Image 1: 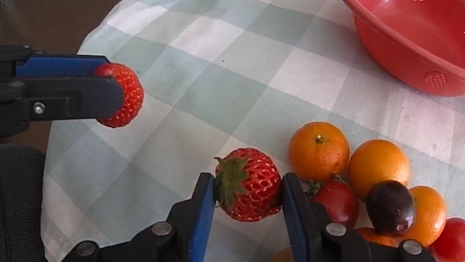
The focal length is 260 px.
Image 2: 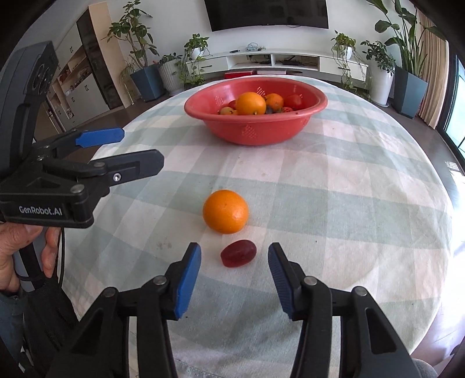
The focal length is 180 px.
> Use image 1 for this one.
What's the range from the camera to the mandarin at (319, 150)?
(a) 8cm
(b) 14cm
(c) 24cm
b
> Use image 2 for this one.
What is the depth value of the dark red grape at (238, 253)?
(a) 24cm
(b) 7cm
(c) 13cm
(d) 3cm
c
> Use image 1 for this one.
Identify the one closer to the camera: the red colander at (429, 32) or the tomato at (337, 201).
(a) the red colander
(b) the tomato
b
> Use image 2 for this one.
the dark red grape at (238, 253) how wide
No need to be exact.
2cm
